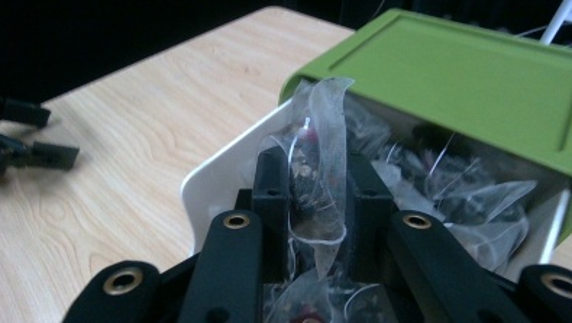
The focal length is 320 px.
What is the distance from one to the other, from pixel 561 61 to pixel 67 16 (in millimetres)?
879

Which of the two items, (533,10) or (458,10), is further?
(458,10)

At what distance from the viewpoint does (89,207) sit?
27.4 cm

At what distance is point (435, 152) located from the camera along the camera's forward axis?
0.166 metres

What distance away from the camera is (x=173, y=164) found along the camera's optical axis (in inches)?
12.21

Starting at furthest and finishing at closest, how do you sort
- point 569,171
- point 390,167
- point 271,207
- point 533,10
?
point 533,10, point 390,167, point 569,171, point 271,207

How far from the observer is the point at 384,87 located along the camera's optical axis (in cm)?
17.3

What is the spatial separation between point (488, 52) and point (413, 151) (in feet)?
0.309

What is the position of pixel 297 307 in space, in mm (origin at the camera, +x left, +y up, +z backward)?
(-4, -56, -121)

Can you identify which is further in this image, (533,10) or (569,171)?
(533,10)

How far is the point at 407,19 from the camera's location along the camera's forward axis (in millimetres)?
241

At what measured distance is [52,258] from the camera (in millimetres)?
239

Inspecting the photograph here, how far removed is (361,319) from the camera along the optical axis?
12.0cm

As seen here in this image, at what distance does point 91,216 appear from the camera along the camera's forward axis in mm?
267

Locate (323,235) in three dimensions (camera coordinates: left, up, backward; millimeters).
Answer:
(-10, -21, -88)

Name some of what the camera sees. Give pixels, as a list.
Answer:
- clear mesh tea bag (319, 155)

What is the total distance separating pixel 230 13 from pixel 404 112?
1207mm

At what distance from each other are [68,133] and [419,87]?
0.360 metres
